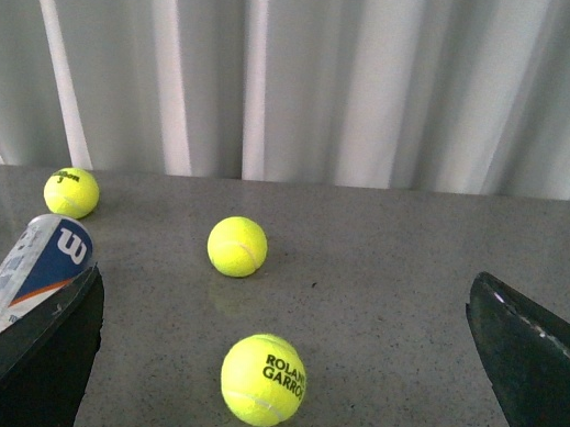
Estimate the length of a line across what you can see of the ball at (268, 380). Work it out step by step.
Real size ~ 6.6 cm
Edges: (221, 380), (305, 380)
Size in pixels = 305 - 221 = 84 px
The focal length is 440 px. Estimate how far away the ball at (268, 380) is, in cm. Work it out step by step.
Depth = focal length * real size / size in pixels = 440 * 6.6 / 84 = 34.6 cm
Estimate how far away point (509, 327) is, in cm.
8.5
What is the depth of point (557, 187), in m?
0.686
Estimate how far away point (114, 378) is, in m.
0.387
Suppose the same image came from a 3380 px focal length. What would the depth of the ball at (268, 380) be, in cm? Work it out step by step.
Depth = focal length * real size / size in pixels = 3380 * 6.6 / 84 = 265.6 cm
